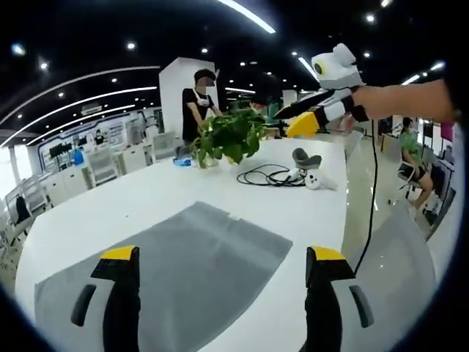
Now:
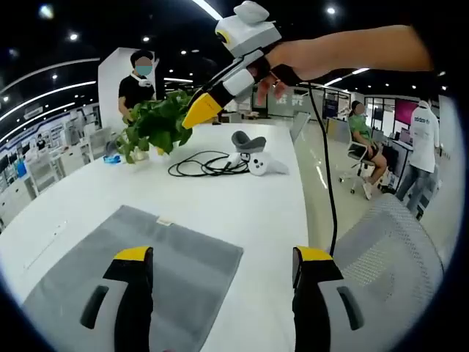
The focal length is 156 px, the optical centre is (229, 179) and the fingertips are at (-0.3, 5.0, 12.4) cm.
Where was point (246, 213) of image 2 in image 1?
[299, 217]
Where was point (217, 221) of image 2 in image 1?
[276, 221]
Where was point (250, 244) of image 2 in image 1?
[298, 239]
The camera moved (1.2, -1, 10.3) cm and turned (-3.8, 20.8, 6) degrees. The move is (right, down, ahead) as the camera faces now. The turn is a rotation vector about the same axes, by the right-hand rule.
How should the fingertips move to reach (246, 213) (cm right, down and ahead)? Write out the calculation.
In image 1: (299, 217)
Lens distortion: too large to triangulate
Depth ≈ 34.6 cm
Right of the camera ≈ 3.8 cm
Down from the camera ≈ 7.8 cm
Offset = (right, down, depth) − fingertips = (3.8, 7.8, 34.6) − (-0.3, 5.0, 12.4) = (4.1, 2.8, 22.2) cm
Is that point where the fingertips would close? no
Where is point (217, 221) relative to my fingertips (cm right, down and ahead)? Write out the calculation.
In image 1: (276, 221)
Lens distortion: too large to triangulate
Depth ≈ 32.3 cm
Right of the camera ≈ -2.7 cm
Down from the camera ≈ 9.0 cm
Offset = (right, down, depth) − fingertips = (-2.7, 9.0, 32.3) − (-0.3, 5.0, 12.4) = (-2.4, 4.0, 19.9) cm
Is that point where the fingertips would close? no
